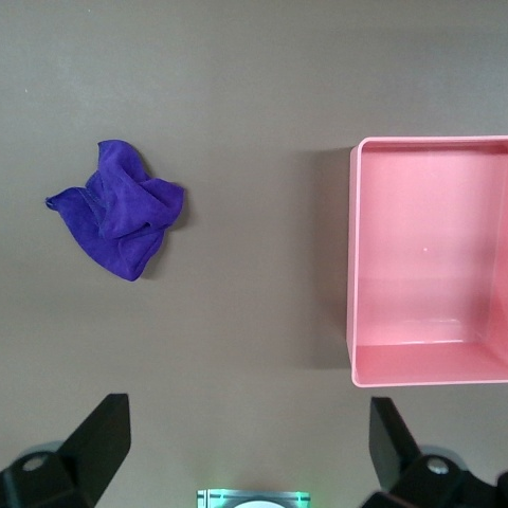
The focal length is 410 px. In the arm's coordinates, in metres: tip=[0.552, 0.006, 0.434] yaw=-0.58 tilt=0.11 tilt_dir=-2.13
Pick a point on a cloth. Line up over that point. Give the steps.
Cloth: pixel (119, 220)
Spot straight below the gripper: (269, 228)
Offset right in the image ≈ -0.198 m
Offset up in the image ≈ 0.020 m
Image right, in the arm's axes = (cos(yaw), sin(yaw)) = (cos(-0.58), sin(-0.58)) = (0.836, -0.548)
Image up, in the arm's axes = (-sin(yaw), cos(yaw)) = (0.548, 0.836)
Move = offset right × image right + offset up × image up = -0.198 × (0.836, -0.548) + 0.020 × (0.548, 0.836) = (-0.155, 0.125) m
New position = tip + move = (0.552, 0.006) + (-0.155, 0.125) = (0.397, 0.131) m
Length of the move = √((-0.155)² + 0.125²) = 0.199 m
Lined up before the move (within 0.02 m)? 0.199 ≥ 0.02, so no
